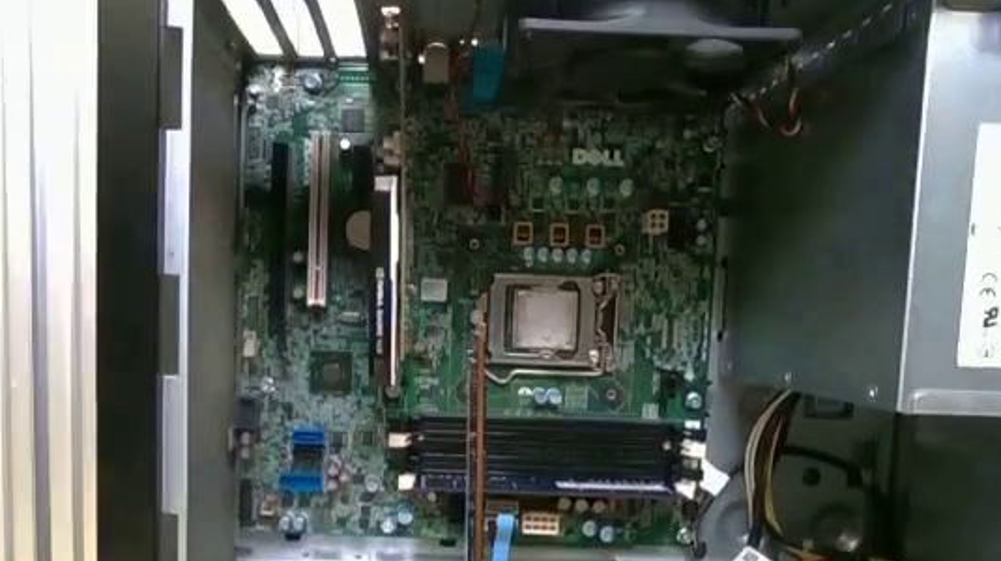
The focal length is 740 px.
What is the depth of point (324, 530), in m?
0.40
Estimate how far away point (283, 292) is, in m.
0.38
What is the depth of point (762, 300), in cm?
34.7
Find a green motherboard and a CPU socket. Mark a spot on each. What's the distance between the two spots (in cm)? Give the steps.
Green motherboard: pixel (590, 202), depth: about 37.8 cm
CPU socket: pixel (545, 316), depth: about 37.8 cm
Offset across the image: about 6.3 cm
Depth offset = 37.8 - 37.8 = 0.0 cm
Straight-line distance = sqrt(offset across the image^2 + depth offset^2) = sqrt(6.3^2 + 0.0^2) = 6.3 cm
